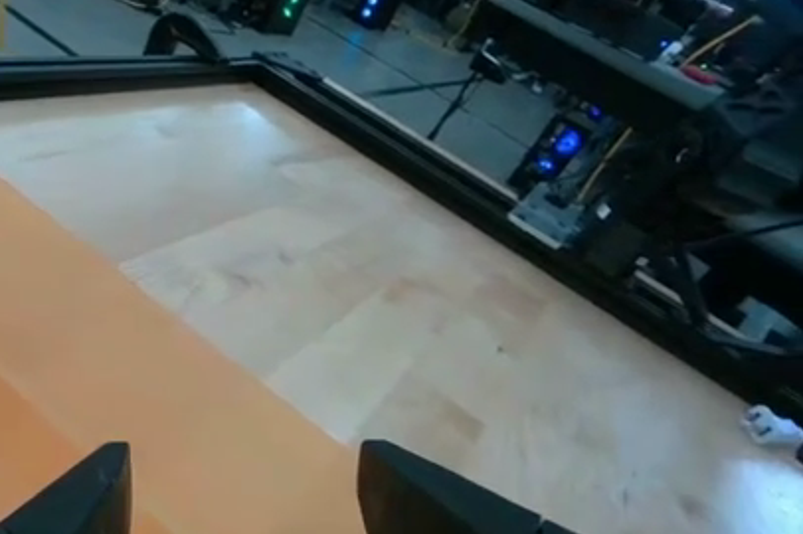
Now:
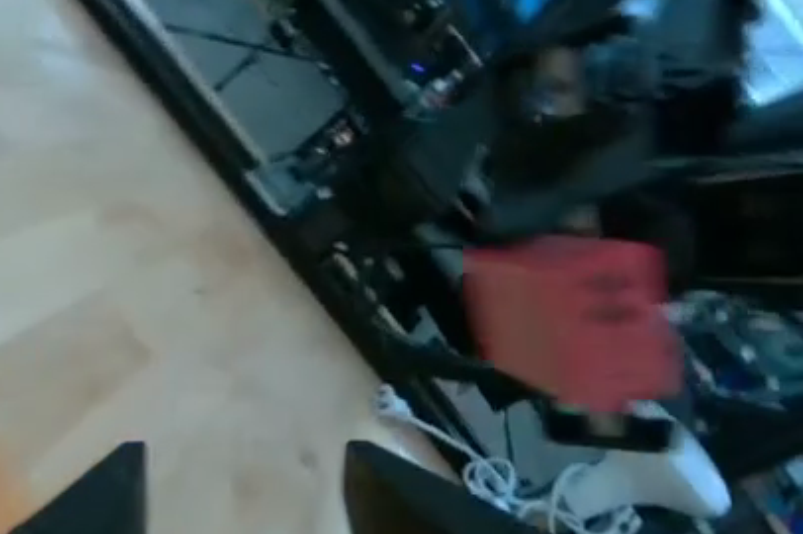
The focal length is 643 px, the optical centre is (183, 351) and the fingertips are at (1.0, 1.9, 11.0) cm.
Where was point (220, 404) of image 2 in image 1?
[570, 463]
